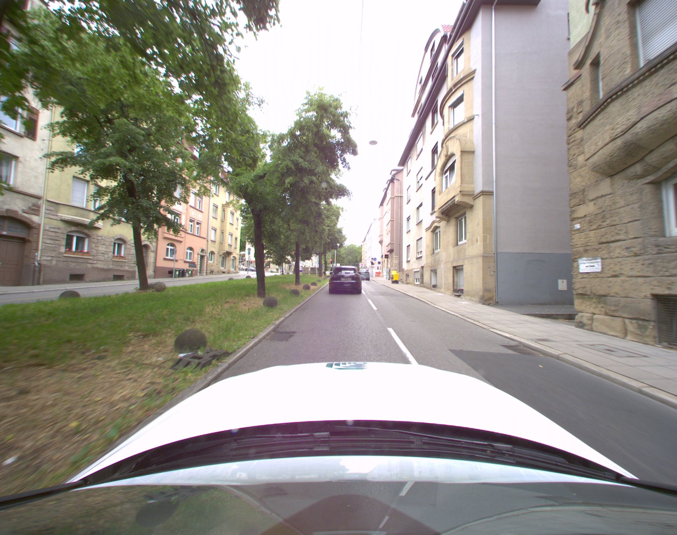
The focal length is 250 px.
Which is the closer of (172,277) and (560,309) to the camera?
(560,309)

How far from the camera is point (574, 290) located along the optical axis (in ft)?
23.4

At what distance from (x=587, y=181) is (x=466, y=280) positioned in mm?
7418

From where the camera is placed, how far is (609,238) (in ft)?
20.3

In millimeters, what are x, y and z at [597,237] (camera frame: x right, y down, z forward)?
(6505, -713, 6477)

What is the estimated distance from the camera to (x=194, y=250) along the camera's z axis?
3058 cm

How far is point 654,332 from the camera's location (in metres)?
5.33

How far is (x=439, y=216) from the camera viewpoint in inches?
641

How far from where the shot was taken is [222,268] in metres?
37.7

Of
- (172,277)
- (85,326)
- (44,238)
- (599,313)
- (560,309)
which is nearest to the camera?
(85,326)

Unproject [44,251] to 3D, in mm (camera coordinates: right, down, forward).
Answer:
(-18172, -886, 15409)

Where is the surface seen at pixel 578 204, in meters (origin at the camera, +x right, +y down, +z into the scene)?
(6.55, -1.71, 7.07)

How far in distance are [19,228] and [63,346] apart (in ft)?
59.9

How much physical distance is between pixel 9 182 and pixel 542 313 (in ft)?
50.1

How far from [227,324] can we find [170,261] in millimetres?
26059

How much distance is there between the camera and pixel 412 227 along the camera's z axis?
25863 mm

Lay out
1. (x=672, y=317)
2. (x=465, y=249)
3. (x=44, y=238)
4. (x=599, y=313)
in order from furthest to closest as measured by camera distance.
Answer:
1. (x=44, y=238)
2. (x=465, y=249)
3. (x=599, y=313)
4. (x=672, y=317)

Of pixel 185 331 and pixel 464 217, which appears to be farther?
pixel 464 217

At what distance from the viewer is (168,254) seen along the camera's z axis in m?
26.5

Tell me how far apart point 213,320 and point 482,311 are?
933 centimetres

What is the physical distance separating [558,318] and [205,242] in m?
35.4

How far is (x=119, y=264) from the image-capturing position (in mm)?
20588

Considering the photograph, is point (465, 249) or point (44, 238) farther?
point (44, 238)
